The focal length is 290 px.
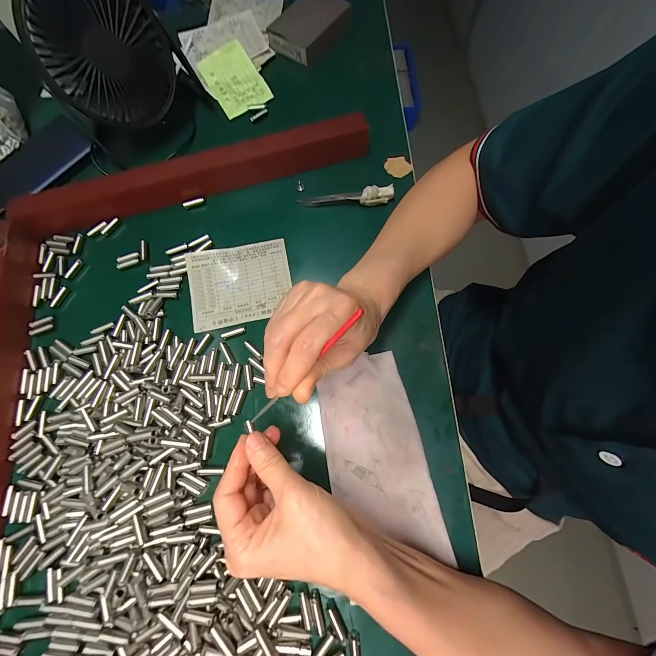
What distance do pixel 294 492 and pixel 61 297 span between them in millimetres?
332

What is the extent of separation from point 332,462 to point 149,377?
0.192m

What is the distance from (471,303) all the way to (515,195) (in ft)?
0.736

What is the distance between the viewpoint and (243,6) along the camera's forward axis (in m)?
0.412

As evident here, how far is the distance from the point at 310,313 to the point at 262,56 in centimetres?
41.7

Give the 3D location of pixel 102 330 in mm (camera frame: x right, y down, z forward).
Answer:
(-236, 3, 300)

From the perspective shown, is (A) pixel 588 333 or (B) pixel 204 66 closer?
(A) pixel 588 333

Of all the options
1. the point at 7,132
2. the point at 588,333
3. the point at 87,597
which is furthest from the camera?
the point at 7,132

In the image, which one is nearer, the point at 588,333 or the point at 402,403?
the point at 588,333

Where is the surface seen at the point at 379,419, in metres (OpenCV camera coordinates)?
(0.048, 0.085, 0.265)

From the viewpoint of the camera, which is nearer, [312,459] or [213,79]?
[312,459]

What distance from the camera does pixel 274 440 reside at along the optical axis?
214mm

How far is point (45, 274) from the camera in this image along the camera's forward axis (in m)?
0.318

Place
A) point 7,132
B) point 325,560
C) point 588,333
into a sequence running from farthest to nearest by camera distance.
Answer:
point 7,132, point 588,333, point 325,560

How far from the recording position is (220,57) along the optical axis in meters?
0.373

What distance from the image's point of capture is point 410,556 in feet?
0.663

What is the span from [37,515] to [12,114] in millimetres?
461

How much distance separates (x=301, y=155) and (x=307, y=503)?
328 mm

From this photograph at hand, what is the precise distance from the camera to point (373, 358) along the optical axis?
10.98 inches

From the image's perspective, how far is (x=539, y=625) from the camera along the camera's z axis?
196 mm

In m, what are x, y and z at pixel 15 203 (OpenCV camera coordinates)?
(-0.332, -0.132, 0.304)

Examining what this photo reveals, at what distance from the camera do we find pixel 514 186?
8.87 inches

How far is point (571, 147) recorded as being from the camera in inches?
7.45
